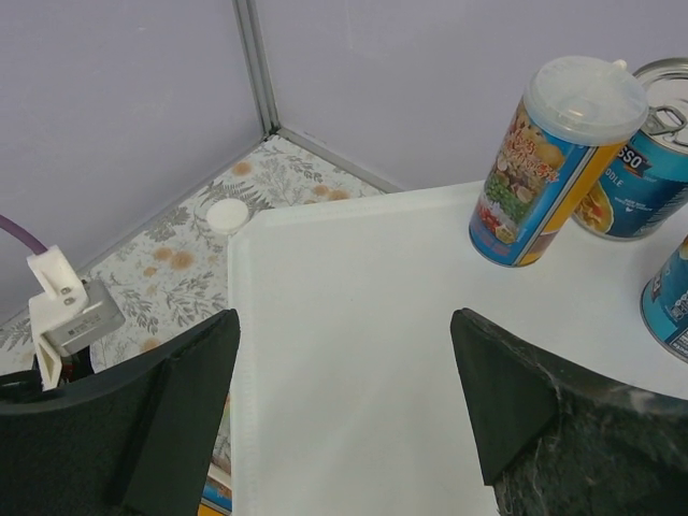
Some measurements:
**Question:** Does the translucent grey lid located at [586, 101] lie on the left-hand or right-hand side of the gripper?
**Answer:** Right

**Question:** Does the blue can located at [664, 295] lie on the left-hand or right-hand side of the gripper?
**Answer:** Right

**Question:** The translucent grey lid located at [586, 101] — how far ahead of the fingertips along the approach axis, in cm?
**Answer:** Around 13.1 cm

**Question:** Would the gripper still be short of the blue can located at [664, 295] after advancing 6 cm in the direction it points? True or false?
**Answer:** True

